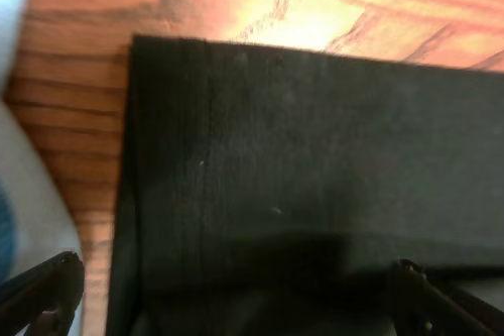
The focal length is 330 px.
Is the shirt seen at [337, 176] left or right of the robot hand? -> right
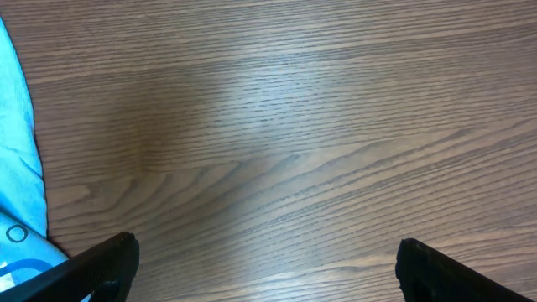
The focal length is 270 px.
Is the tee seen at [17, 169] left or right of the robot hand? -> left
